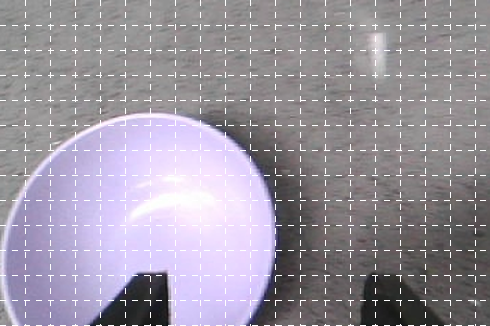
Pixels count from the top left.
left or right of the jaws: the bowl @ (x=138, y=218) Left, judging by the image.
